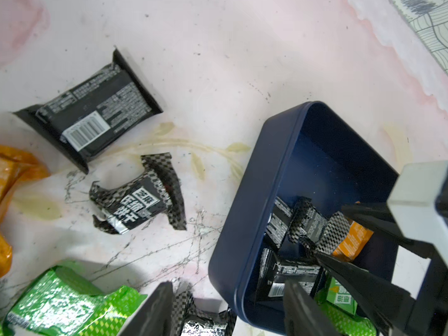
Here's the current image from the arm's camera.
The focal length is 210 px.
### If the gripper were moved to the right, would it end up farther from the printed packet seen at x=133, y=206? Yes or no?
Yes

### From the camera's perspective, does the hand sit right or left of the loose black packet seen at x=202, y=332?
Right

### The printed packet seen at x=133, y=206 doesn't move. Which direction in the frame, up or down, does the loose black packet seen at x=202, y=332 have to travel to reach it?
Up

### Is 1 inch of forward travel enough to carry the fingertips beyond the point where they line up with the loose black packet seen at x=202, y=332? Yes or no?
No

